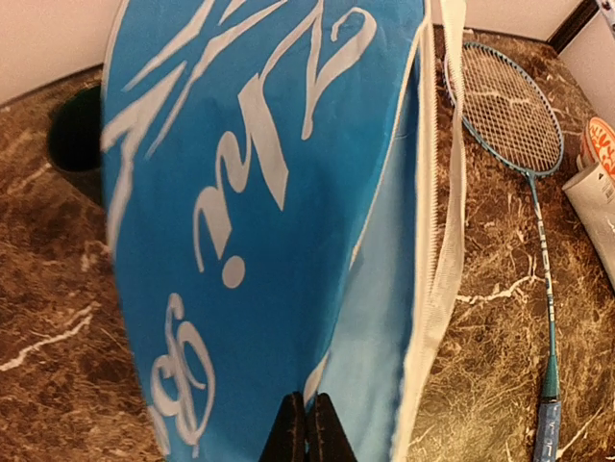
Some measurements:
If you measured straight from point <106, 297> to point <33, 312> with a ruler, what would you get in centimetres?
~8.4cm

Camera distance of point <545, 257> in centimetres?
~29.1cm

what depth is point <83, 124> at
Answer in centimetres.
~22.2cm

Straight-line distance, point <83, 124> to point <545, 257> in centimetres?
~46.8cm

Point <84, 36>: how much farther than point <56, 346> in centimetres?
~6.9cm

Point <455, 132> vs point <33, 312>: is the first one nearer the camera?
Nope

